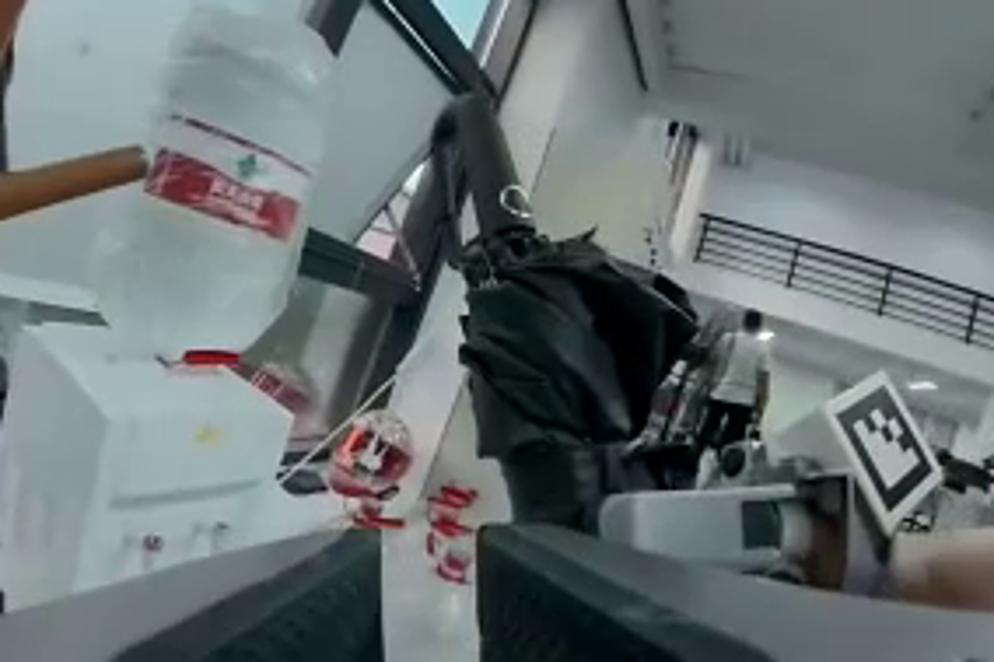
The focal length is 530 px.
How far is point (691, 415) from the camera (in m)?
3.576
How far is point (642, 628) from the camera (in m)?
0.069
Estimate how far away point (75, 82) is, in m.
0.861
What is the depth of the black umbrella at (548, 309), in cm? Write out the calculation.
Physical size ≈ 8.8 cm
Edges: (468, 321), (676, 291)
Size in pixels = √((676 − 468)² + (321 − 291)²) = 210 px
Distance = focal length × physical size / size in pixels = 530 × 8.8 / 210 = 22.2 cm
